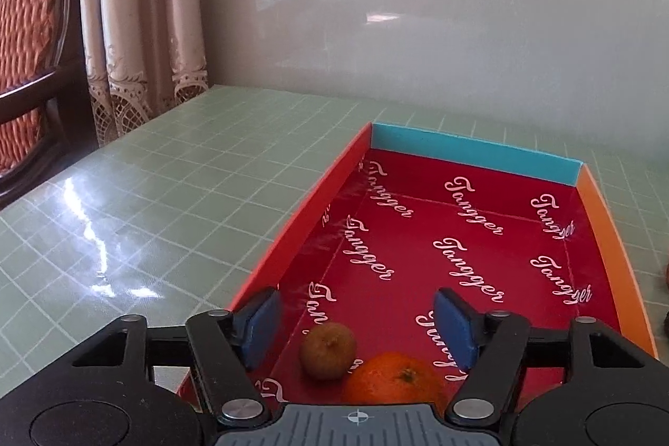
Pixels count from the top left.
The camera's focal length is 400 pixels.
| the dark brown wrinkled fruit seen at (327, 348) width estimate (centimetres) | 2.5 |
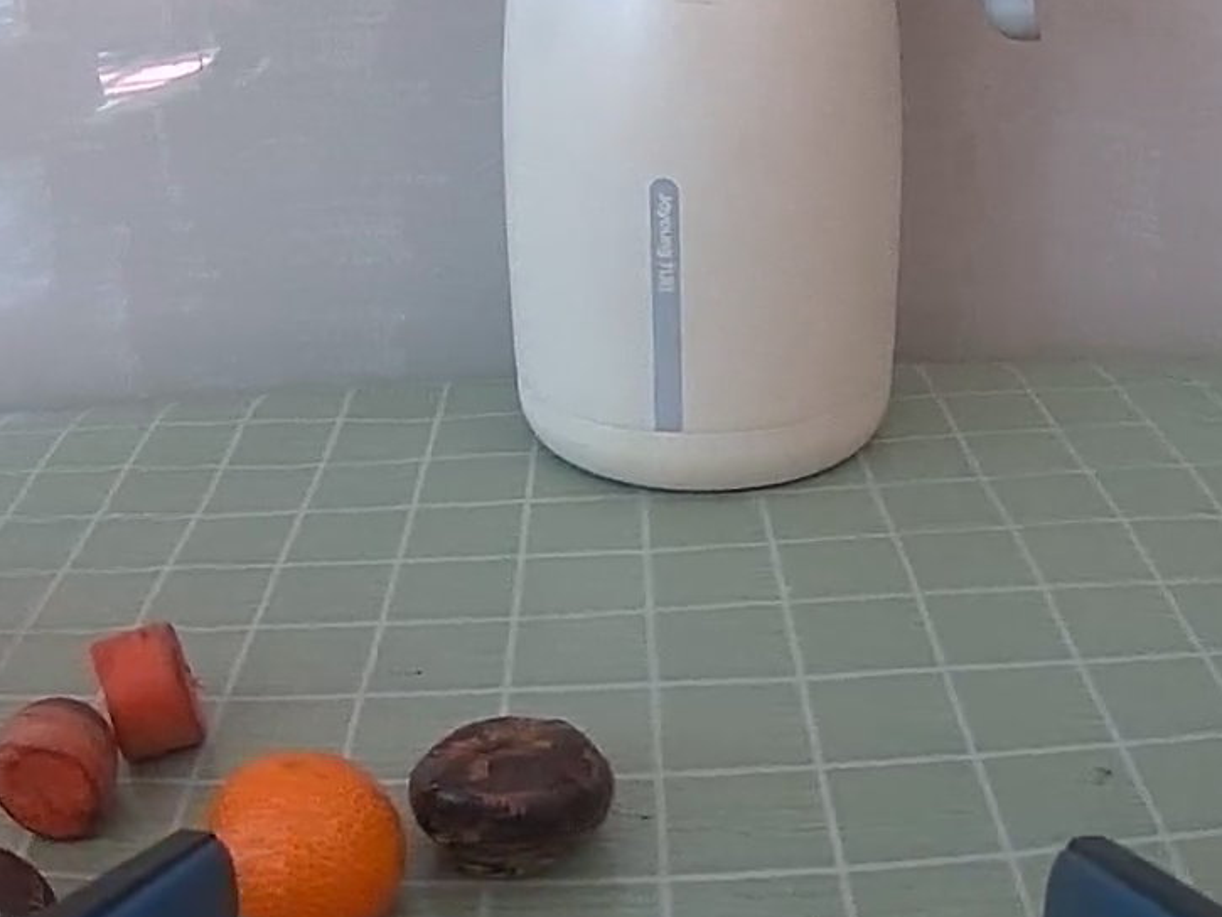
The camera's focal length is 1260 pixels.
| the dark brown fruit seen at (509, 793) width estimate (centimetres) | 3.7 |
